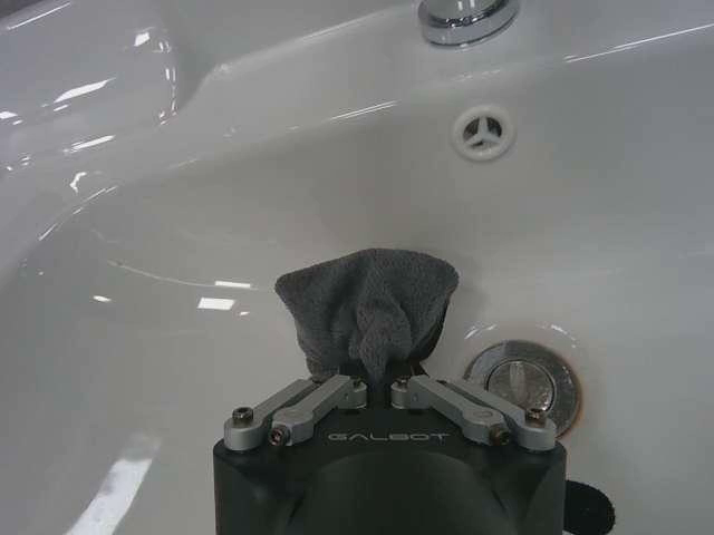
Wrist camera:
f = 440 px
Input: what is distance of the chrome drain plug at (524, 385) to the camera
A rough figure will do.
Output: Around 9 inches.
Input: Pixel (407, 219) is how far from the camera? A rough figure will do.
Output: It's 10 inches away.
Input: depth of pixel (571, 167)
A rough figure will do.
Output: I'd estimate 8 inches.
Input: depth of pixel (87, 518)
A rough figure will do.
Output: Pixel (87, 518) sits about 10 inches away.
